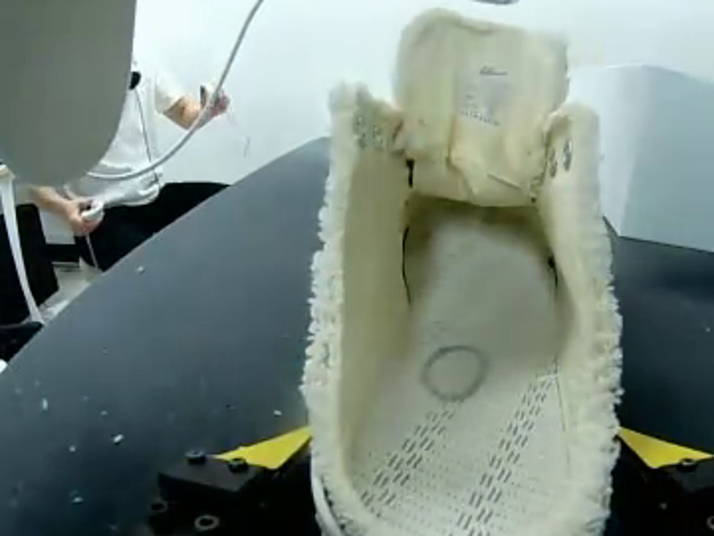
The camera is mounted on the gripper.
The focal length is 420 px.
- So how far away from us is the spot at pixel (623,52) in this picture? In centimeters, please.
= 106.5
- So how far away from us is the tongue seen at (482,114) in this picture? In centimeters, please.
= 18.1
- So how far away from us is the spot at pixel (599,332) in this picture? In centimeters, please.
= 8.2
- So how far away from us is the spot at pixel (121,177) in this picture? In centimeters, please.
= 108.0
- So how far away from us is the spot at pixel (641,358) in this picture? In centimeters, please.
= 15.2
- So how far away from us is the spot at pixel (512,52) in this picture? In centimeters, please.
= 16.4
